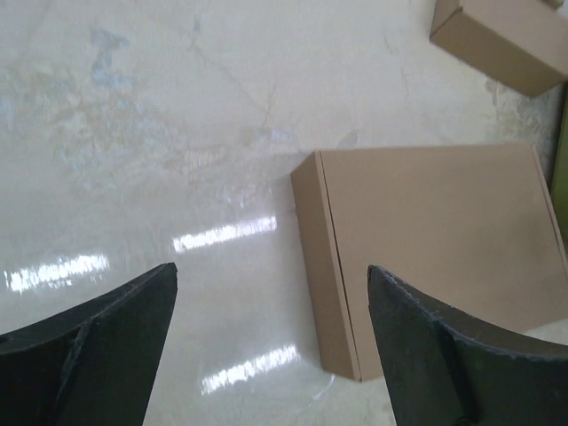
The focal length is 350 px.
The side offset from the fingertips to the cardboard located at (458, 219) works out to 16.2 centimetres to the right.
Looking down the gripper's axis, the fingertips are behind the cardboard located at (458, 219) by 12.4 centimetres.
